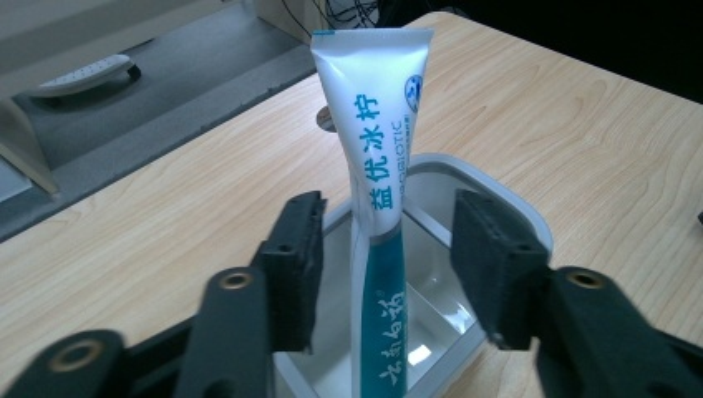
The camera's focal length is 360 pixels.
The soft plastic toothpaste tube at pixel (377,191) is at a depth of 9.6cm.
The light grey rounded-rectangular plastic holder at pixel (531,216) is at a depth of 14.8cm.
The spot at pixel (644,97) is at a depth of 35.0cm.
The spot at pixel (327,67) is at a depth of 9.2cm.
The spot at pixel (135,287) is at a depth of 27.2cm.
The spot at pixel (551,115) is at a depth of 34.7cm.
